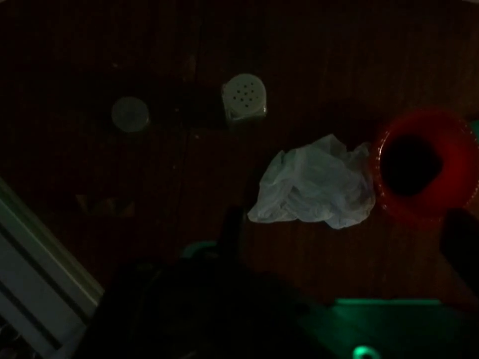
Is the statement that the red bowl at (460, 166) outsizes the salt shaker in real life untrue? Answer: no
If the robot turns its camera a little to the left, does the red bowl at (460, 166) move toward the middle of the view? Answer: no
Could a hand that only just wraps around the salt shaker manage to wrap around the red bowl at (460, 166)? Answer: no
